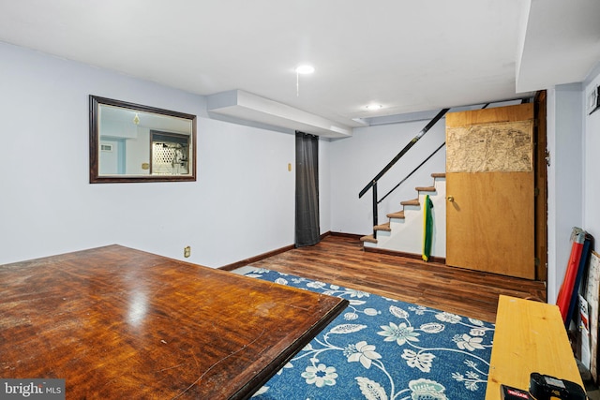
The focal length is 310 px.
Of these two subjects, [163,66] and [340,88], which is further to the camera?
[340,88]

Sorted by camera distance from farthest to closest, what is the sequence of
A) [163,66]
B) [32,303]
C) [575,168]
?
[163,66] → [575,168] → [32,303]

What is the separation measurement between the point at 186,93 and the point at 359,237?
13.2ft

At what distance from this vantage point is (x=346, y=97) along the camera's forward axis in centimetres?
367

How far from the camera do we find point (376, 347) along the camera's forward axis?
2172 mm

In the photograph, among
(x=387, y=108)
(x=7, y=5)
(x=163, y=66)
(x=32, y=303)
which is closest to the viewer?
(x=32, y=303)

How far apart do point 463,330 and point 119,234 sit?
307cm

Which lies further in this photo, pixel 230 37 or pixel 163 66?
pixel 163 66

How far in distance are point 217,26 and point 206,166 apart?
1.94 m

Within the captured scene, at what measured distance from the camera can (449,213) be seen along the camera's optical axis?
4086 mm

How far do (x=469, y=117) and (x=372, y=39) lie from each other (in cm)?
242

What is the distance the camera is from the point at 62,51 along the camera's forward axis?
2297 millimetres

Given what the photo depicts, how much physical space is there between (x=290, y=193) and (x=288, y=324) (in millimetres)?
4261

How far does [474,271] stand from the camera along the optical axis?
392cm

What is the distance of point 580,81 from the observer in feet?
7.01

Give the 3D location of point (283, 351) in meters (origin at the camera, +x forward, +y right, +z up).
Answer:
(0.75, -0.04, -0.37)

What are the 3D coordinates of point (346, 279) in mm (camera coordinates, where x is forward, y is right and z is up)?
(3637, 551, -947)

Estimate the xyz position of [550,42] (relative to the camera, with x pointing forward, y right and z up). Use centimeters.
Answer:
(150, 123, 77)

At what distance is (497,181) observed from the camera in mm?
3740

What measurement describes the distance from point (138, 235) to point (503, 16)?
3.35 meters

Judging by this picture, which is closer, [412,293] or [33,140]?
[33,140]

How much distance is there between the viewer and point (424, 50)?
232cm

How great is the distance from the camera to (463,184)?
3.94m
